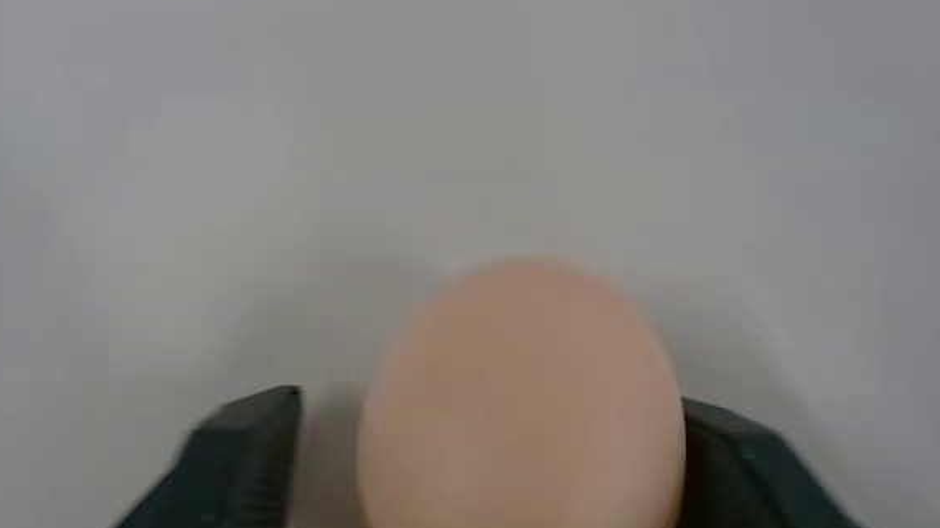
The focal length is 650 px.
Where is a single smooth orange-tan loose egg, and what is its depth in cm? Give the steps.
Position in the image: (521, 451)
Edge pixels: (357, 459), (685, 459)
Span in pixels = 685 - 357 = 328 px
True span ~ 4.0 cm
Depth = focal length * true span / span in pixels = 650 * 4.0 / 328 = 7.9 cm
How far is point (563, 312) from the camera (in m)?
0.083
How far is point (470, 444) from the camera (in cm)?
7.7
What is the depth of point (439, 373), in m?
0.082
